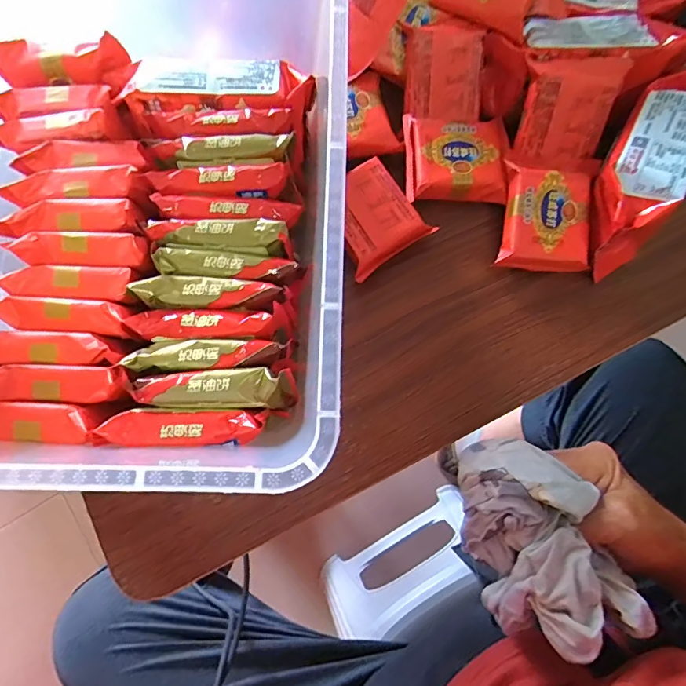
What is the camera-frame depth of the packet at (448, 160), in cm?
34.8
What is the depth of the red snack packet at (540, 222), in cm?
33.2
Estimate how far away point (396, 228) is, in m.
0.327
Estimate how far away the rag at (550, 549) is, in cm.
28.5
